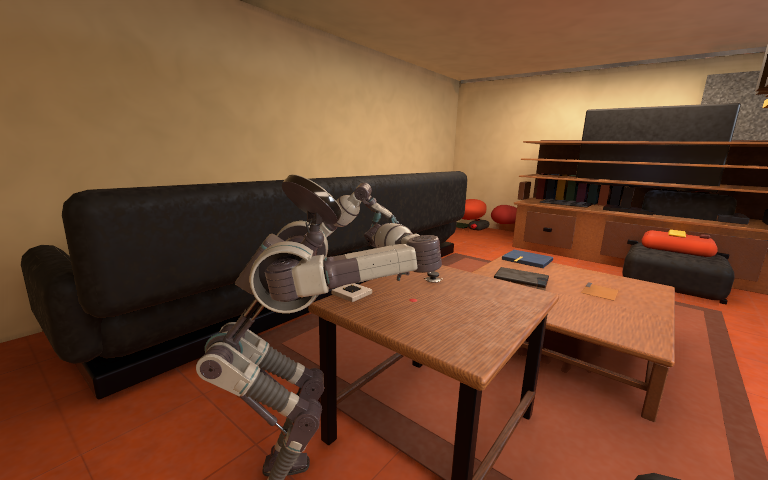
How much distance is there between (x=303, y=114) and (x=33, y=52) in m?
2.475

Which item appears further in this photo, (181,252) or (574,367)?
(574,367)

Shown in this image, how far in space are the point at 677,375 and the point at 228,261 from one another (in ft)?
10.696

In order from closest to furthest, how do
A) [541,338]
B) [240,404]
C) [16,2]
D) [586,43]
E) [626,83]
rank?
[541,338], [240,404], [16,2], [586,43], [626,83]

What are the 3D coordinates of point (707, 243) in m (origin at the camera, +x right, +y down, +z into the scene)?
(3.756, 0.041, 4.072)

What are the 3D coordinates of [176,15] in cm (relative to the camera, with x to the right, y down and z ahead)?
(-191.4, -207.1, 323.6)

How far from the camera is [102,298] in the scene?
1892 mm

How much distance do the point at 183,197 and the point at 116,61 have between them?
1.829 m

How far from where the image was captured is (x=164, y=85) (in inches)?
128.30

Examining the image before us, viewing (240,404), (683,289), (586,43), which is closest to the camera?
(240,404)

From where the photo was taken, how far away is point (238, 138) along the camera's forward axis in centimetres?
389.3

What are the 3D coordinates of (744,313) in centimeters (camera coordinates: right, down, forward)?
(373.0, 76.0, 362.9)

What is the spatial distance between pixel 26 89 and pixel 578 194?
6.681 meters

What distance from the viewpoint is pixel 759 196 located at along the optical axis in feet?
15.380

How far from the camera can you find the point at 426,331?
1.455 m

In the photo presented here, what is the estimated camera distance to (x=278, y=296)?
3.696 feet

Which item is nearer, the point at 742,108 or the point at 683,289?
the point at 683,289

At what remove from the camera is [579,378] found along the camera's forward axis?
2.430m

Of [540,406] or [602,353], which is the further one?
[602,353]

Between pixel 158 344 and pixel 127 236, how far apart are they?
35.95 inches

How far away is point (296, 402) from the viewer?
1.393 m

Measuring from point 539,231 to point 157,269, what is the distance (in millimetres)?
5209

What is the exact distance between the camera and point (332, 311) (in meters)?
1.611
